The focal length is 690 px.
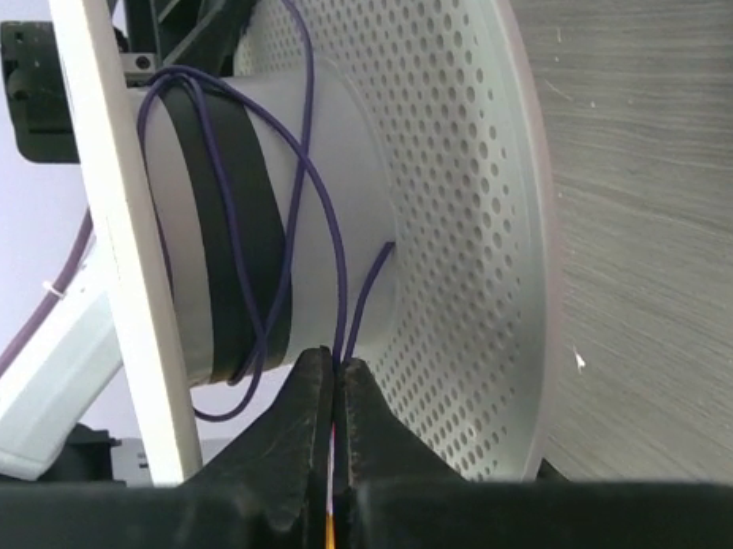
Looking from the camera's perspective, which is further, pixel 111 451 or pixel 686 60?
pixel 111 451

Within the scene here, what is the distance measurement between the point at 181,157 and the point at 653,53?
0.368 meters

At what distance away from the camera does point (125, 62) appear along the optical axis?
26.4 cm

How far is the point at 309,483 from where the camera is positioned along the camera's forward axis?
0.252ft

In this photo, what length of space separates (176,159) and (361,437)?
9.8 cm

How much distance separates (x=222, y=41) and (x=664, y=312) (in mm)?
330

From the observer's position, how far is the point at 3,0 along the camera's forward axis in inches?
25.36

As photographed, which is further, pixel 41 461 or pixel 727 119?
pixel 41 461

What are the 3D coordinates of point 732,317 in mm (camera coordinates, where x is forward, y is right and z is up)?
(394, 209, -24)

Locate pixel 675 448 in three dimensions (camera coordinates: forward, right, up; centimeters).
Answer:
(44.1, 19.8, -11.2)

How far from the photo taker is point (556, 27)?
51.8cm

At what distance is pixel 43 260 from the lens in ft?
2.401

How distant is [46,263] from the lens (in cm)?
73.3

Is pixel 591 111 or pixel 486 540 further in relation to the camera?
pixel 591 111

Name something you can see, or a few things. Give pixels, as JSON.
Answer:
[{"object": "thin purple cable", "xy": [341, 312]}, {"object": "hub", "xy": [320, 177]}]

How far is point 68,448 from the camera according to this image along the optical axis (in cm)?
48.1

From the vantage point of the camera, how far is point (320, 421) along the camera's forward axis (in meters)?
0.100

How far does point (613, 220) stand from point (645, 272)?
0.045 m
